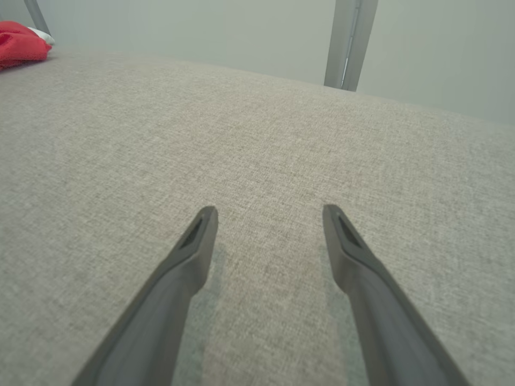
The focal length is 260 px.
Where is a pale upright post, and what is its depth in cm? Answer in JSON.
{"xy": [347, 42], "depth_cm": 47.4}
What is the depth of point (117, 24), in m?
0.67
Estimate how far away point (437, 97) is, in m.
0.46
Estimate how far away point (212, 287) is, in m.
0.10
